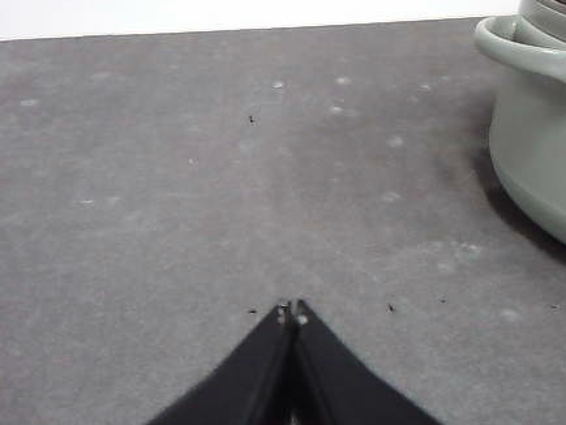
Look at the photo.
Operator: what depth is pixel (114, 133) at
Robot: about 49.5 cm
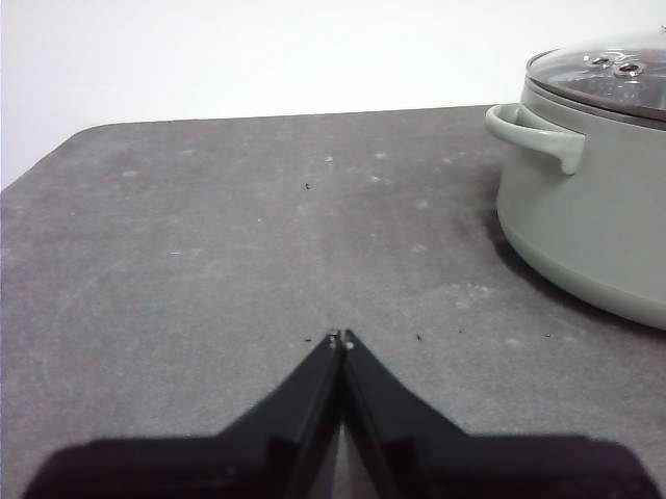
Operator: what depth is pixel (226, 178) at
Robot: about 53.7 cm
